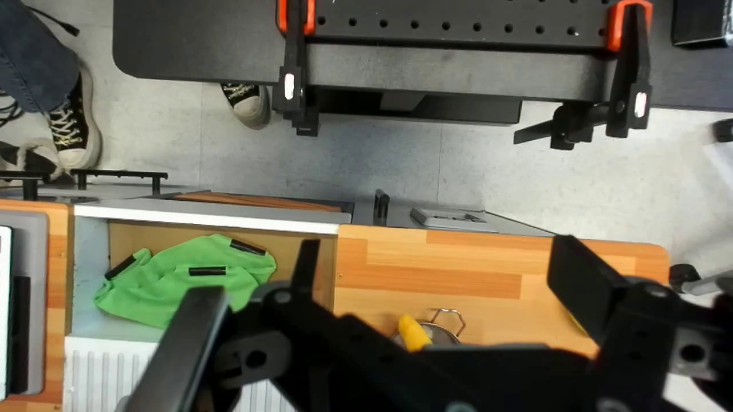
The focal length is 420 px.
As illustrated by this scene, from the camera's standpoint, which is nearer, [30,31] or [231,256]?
[231,256]

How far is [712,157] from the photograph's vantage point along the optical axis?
1.08 metres

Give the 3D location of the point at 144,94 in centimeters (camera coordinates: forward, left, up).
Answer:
(106.6, 56.2, 28.6)

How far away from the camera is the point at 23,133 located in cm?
100.6

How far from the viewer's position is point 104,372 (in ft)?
1.73

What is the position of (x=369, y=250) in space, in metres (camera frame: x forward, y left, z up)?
(0.514, -0.003, -0.054)

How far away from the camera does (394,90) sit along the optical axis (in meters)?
0.36

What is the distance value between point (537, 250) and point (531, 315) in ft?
0.27

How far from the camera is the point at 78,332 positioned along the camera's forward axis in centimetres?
53.1

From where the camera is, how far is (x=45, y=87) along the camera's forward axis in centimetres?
88.6

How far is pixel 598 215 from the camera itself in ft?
3.60

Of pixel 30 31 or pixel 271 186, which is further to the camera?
pixel 271 186

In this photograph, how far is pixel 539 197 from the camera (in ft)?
3.59

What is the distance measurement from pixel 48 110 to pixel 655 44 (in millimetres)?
1105

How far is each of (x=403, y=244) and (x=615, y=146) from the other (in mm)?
852

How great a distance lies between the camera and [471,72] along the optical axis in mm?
359

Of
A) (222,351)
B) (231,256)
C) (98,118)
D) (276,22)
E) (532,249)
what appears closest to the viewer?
(222,351)

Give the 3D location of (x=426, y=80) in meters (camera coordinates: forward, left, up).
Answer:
(0.360, -0.052, 0.109)

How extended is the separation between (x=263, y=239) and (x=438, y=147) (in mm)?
624

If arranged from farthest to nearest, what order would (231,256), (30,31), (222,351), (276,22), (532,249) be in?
(30,31) > (231,256) > (532,249) > (276,22) > (222,351)

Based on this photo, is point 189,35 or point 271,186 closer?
point 189,35

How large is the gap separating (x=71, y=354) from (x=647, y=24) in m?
0.70

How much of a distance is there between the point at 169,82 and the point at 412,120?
2.047 ft
